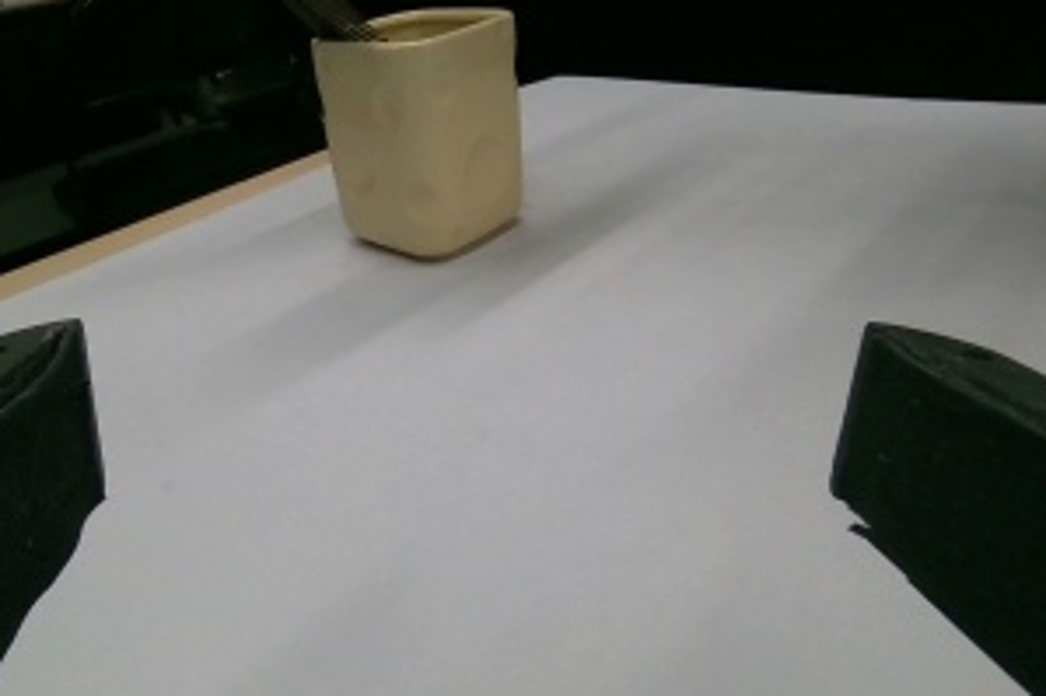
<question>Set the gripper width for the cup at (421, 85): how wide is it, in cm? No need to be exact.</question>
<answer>10</answer>
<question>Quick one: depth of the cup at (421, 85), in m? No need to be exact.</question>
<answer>0.35</answer>
